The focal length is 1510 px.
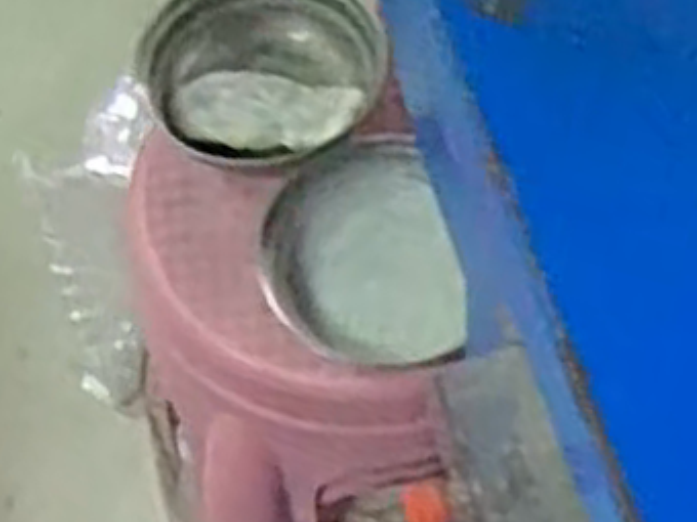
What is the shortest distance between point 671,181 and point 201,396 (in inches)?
21.90

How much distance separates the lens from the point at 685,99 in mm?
435

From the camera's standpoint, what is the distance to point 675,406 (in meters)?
0.382

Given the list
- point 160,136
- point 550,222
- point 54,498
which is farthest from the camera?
point 54,498

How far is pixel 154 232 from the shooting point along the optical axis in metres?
0.938

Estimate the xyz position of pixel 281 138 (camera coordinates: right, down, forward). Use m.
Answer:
(-0.041, -0.077, 0.942)

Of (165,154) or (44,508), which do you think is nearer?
(165,154)

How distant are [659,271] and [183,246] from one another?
56.2 cm

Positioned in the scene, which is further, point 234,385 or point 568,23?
point 234,385

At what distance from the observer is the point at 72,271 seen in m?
1.447

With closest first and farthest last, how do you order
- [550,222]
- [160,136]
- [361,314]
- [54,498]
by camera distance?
[550,222] → [361,314] → [160,136] → [54,498]

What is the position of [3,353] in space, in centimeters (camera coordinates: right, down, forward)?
(-35.3, 9.4, 154.9)

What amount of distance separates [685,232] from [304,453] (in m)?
0.571

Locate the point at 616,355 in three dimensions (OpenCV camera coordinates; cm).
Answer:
(6.8, 2.4, 38.6)

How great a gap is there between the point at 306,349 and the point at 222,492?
17.6 centimetres

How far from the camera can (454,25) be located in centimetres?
44.7

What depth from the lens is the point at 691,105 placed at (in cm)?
43.3

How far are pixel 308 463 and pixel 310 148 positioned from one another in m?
0.200

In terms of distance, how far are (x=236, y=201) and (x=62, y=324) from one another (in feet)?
1.865

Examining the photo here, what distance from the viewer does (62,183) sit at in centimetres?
138.1

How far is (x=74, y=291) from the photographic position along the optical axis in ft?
4.822

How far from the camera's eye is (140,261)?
94.7 cm

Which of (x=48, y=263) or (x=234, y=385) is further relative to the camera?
(x=48, y=263)
